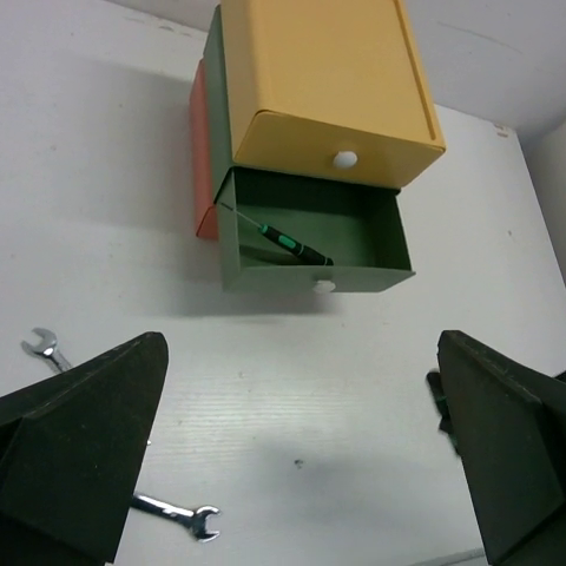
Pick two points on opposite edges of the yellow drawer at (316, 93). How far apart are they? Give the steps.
Real size ≈ 20.1 cm
Opposite edges: (228, 93), (428, 93)
Apparent size = 428 - 228 = 200 px
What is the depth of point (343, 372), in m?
0.548
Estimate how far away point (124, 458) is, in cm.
11.8
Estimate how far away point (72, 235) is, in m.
0.467
